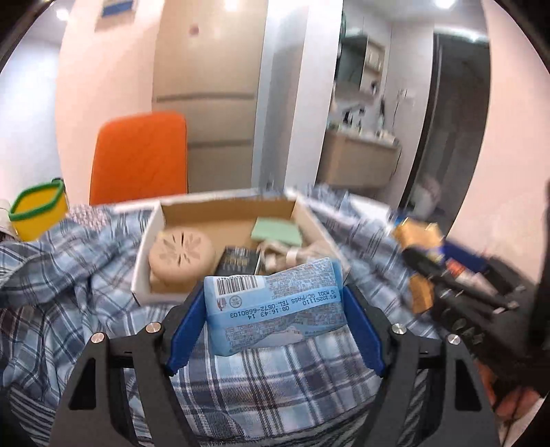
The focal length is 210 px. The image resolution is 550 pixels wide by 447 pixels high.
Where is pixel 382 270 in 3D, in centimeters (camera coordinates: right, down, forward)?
(16.3, 6.1, 28.3)

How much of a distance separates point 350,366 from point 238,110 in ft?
3.494

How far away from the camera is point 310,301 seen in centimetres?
9.7

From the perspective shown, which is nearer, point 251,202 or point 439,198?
point 251,202

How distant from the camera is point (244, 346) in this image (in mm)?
94

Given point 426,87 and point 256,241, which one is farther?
point 426,87

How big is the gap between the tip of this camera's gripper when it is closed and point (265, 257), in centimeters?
15.0

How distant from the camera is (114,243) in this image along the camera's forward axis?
0.842 feet

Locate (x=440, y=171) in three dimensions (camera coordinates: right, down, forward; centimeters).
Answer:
(220.9, -76.3, 206.9)

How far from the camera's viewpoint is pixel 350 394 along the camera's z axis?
0.143m

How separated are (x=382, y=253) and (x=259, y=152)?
1.501 m

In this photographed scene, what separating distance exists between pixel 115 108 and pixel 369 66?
7.034 ft

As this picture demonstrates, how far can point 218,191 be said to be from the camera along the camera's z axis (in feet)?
3.666

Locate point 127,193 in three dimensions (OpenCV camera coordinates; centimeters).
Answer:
(-45.7, -11.2, 53.5)

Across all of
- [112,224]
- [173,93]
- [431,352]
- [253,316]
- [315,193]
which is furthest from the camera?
[173,93]

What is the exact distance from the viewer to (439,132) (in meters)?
1.576

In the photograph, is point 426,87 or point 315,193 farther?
point 426,87

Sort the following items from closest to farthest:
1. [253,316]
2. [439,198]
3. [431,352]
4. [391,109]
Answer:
[431,352] → [253,316] → [391,109] → [439,198]

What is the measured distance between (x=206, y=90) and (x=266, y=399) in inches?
42.29

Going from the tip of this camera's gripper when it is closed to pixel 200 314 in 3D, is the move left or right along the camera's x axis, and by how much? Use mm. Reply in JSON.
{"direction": "left", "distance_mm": 35}

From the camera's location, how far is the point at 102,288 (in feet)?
0.636

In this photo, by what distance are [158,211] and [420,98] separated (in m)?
2.149

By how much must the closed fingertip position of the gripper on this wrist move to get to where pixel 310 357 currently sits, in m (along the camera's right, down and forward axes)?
(0.035, 0.089, 0.045)

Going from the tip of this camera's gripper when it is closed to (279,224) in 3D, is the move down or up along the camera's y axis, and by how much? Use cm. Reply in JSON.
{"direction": "up", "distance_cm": 4.3}

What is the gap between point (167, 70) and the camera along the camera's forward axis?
2.168ft

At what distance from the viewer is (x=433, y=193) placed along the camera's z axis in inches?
71.15

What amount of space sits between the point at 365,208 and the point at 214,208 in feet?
1.175
